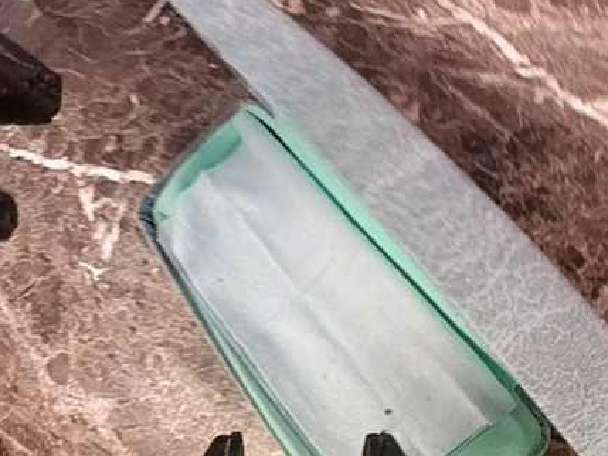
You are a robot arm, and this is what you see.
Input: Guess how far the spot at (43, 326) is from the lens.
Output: ~21.3 cm.
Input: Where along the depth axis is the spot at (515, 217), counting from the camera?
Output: ~15.1 cm.
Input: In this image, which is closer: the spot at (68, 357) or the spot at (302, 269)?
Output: The spot at (302, 269).
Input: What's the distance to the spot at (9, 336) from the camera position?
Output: ~22.2 cm.
